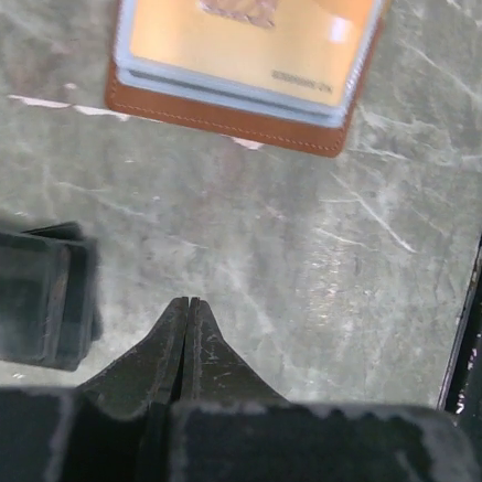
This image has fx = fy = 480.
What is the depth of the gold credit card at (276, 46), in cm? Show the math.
Actual size ~ 9.1 cm
Edges: (130, 46), (360, 46)
Size in pixels = 360 - 130 = 230 px
Depth = focal length * actual size / size in pixels = 480 * 9.1 / 230 = 19.0 cm
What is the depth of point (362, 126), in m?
0.209
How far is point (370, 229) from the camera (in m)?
0.218
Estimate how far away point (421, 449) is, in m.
0.031
